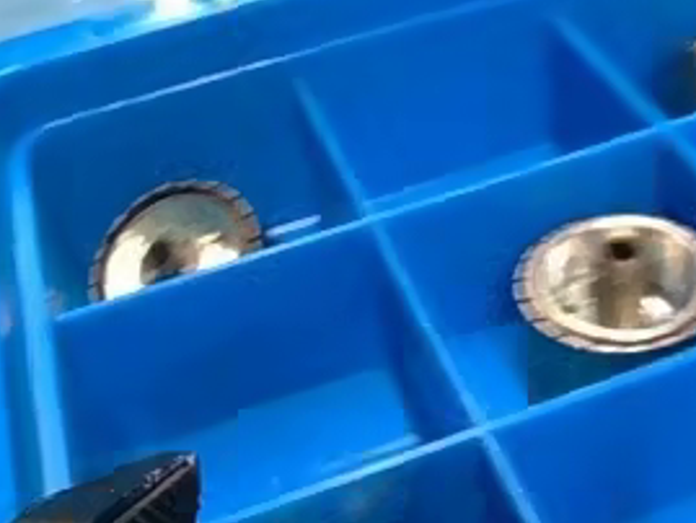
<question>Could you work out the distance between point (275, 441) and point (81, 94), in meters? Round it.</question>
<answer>about 0.08 m</answer>
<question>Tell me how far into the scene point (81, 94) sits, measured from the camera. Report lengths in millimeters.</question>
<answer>about 200 mm</answer>
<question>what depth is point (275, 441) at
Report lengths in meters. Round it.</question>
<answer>about 0.19 m</answer>
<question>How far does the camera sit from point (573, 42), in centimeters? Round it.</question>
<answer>about 21 cm</answer>
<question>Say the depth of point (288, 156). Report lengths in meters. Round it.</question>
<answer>about 0.21 m</answer>
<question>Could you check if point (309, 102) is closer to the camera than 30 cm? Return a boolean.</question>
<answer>true</answer>
